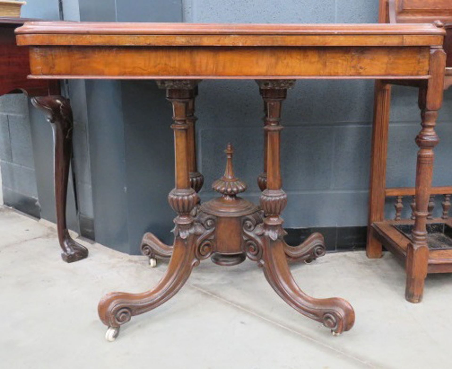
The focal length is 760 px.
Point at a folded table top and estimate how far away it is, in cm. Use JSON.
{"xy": [231, 50], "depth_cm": 162.7}
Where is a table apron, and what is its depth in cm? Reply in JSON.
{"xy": [228, 62], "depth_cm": 163.7}
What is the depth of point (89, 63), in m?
1.627
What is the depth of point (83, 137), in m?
2.347
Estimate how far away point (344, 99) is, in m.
2.236
